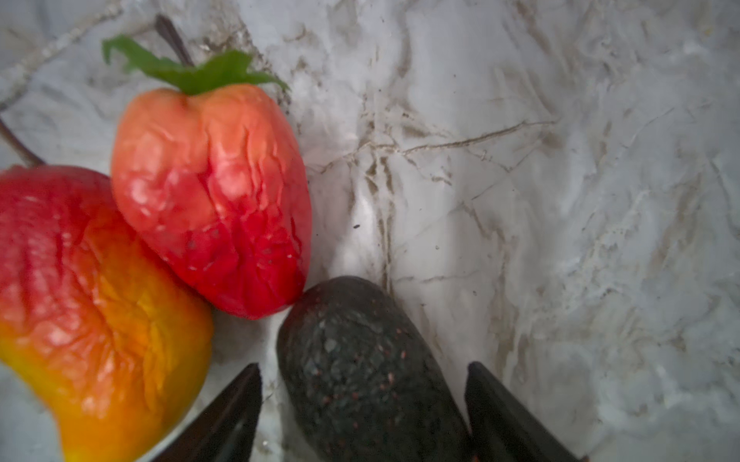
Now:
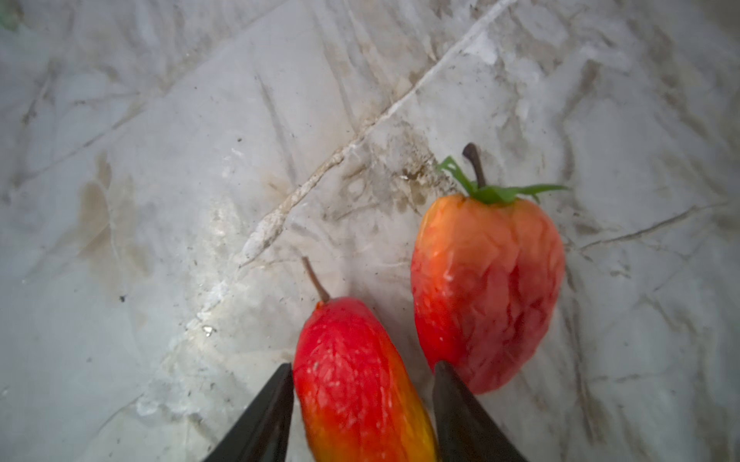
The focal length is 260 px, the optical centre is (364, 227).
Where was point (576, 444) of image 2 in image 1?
hidden
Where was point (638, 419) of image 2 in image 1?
[437, 316]
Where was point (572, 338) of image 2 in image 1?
[383, 239]
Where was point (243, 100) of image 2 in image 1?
out of view
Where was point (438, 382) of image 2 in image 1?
on the gripper
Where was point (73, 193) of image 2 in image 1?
out of view
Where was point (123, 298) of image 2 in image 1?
out of view
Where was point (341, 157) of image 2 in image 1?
[119, 10]
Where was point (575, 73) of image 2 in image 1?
out of view
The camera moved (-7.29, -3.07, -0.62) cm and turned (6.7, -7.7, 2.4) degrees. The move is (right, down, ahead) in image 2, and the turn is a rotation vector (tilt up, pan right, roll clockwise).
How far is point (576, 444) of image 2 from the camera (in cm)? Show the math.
Match in image 1: hidden, so can't triangulate
Estimated depth ≈ 11.5 cm
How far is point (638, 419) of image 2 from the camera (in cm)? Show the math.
Match in image 1: (437, 316)
Lens distortion: small, but non-square pixels can throw off triangulation
Estimated depth ≈ 11.9 cm
